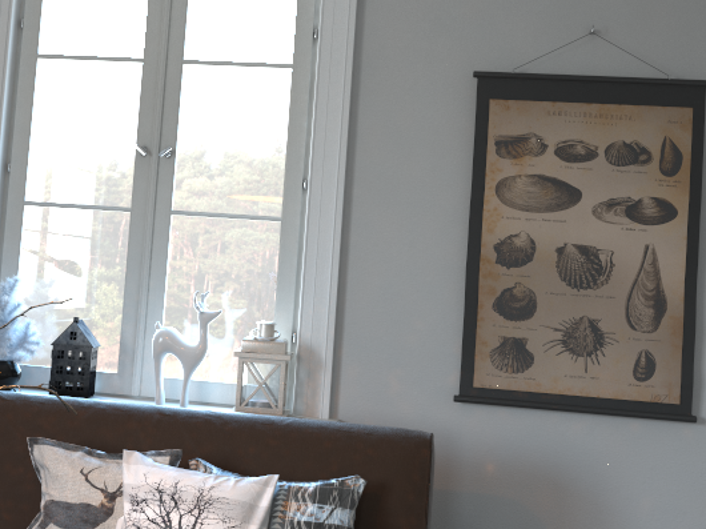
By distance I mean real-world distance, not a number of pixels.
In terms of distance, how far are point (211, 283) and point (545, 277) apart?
3.88 feet

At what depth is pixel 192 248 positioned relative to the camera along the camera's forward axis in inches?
168

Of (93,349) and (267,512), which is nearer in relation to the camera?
(267,512)

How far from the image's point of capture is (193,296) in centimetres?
401

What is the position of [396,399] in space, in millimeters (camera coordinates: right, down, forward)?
(147, 461, 4132)

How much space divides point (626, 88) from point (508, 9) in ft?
1.61

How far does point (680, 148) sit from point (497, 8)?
784 millimetres

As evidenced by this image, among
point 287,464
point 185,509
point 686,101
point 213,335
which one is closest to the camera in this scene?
point 185,509

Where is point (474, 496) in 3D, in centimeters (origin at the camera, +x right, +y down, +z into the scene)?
(41, 78, 409)

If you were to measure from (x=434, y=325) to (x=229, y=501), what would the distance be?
3.75 ft

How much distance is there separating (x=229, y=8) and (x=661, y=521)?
2322 millimetres

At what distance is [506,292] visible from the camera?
4052 millimetres

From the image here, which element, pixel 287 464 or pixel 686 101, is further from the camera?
pixel 686 101

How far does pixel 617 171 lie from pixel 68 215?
197 cm

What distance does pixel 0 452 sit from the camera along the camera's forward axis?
364cm

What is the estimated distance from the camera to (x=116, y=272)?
4.31 meters

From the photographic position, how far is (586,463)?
4.05 m

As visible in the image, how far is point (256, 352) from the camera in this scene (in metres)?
4.00

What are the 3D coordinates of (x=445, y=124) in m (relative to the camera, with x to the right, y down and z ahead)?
(0.32, -0.49, 4.13)

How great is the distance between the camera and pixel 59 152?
4.34 meters

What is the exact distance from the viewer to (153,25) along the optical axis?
170 inches

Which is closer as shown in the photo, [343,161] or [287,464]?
[287,464]

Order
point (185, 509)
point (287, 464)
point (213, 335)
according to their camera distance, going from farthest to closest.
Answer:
point (213, 335) > point (287, 464) > point (185, 509)
